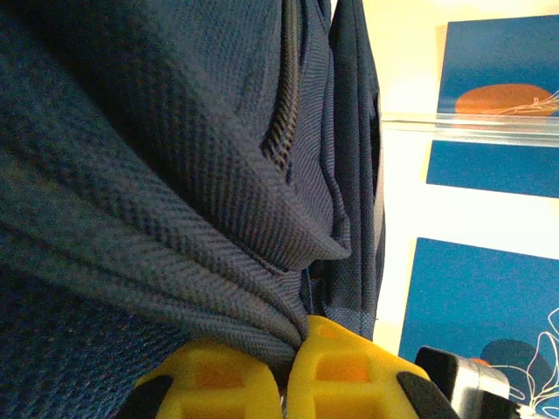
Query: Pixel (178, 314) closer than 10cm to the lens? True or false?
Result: true
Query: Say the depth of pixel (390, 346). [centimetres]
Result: 65.3cm
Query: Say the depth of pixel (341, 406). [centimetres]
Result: 5.9cm
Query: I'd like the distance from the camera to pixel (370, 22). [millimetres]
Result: 494mm
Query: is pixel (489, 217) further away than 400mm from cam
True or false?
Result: true
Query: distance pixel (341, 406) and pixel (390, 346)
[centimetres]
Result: 66.6cm
